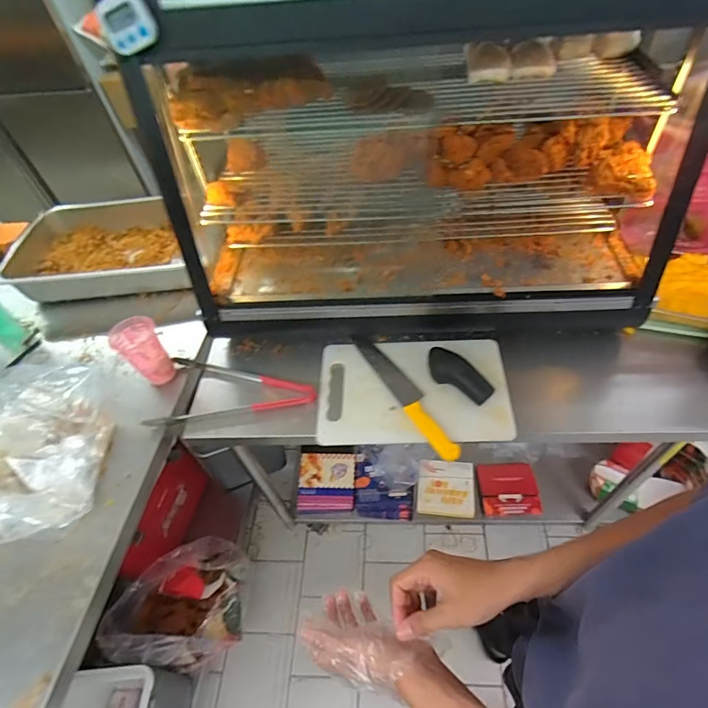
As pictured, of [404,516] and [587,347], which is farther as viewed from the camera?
[404,516]

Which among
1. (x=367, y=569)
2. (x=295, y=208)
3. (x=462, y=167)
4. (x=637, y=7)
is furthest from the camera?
(x=367, y=569)

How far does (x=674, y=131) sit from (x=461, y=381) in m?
0.590

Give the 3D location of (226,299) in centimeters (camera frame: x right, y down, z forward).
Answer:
(-25.7, -11.1, 88.4)

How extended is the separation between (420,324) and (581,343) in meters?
0.357

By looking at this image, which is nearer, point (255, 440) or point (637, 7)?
point (637, 7)

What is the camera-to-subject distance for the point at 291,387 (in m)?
0.901

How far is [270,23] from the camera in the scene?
62.5cm

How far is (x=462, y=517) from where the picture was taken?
137.3 centimetres

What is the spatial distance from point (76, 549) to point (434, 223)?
89.3 cm

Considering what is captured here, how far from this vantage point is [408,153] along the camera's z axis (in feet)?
2.787

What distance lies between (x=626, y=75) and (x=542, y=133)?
17.4 cm

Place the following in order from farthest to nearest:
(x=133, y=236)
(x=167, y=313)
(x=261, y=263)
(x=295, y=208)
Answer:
(x=133, y=236) > (x=167, y=313) > (x=261, y=263) > (x=295, y=208)

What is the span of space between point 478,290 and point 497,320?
0.237ft

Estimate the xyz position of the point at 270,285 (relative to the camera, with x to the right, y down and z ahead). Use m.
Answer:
(-0.177, -0.147, 0.930)

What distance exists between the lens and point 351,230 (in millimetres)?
914

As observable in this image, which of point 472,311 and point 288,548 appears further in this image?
point 288,548

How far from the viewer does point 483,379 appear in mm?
820

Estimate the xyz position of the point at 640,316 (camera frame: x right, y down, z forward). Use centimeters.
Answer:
(56.3, -7.5, 82.1)

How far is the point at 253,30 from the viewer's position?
63.3 centimetres

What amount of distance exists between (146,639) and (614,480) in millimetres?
1351

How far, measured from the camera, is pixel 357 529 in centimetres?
154.9

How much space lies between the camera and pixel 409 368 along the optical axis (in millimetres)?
881
